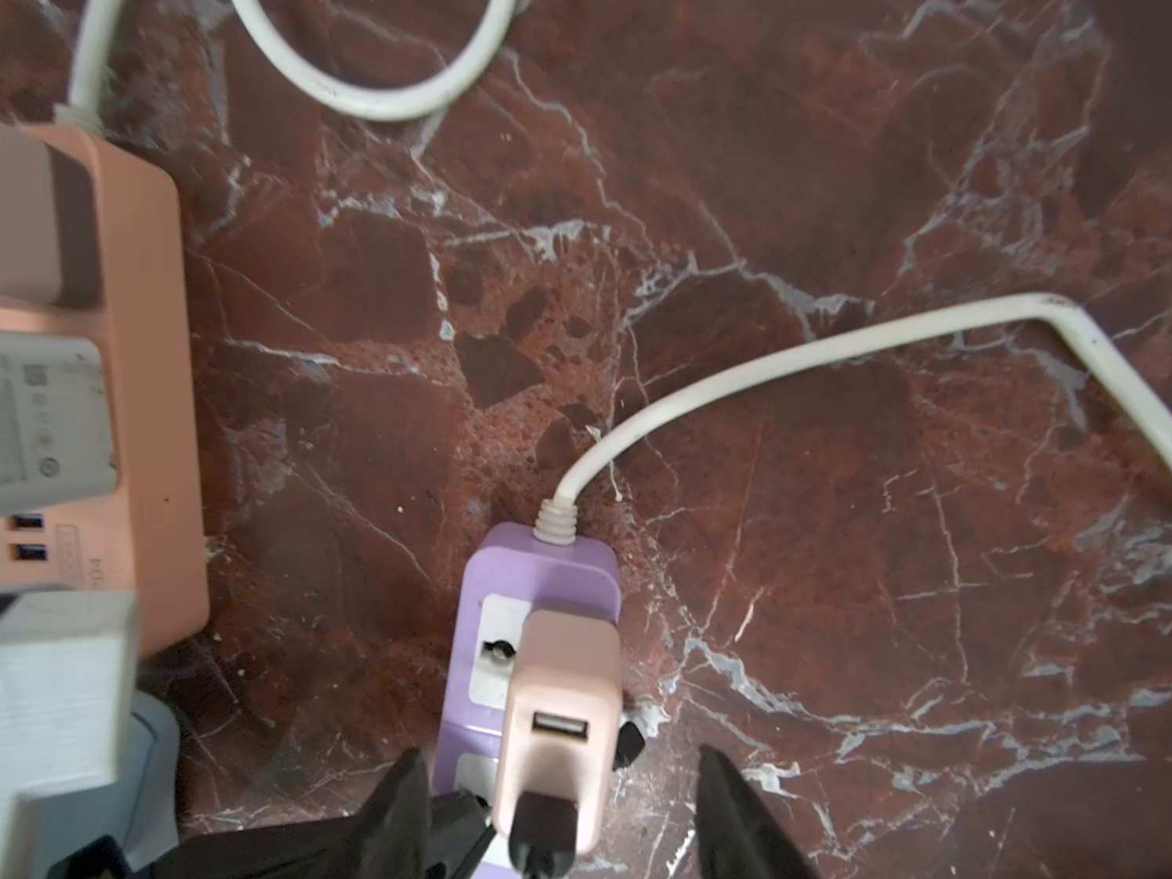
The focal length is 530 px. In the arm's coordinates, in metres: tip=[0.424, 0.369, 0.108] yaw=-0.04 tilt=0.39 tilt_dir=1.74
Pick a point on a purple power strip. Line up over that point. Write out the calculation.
Purple power strip: at (521, 576)
Spot straight below the gripper: (569, 709)
Gap right in the picture ≈ -0.018 m
Gap up in the picture ≈ 0.015 m
Picture right, in the arm's axes = (cos(yaw), sin(yaw)) = (cos(-0.04), sin(-0.04)) = (0.999, -0.040)
Picture up, in the arm's axes = (-sin(yaw), cos(yaw)) = (0.040, 0.999)
Move = gap right × picture right + gap up × picture up = -0.018 × (0.999, -0.040) + 0.015 × (0.040, 0.999) = (-0.017, 0.016) m
New position = tip + move = (0.424, 0.369) + (-0.017, 0.016) = (0.407, 0.385) m
Distance to move = √((-0.017)² + 0.016²) = 0.023 m
Lined up already (within 0.02 m)? 0.023 ≥ 0.02, so no
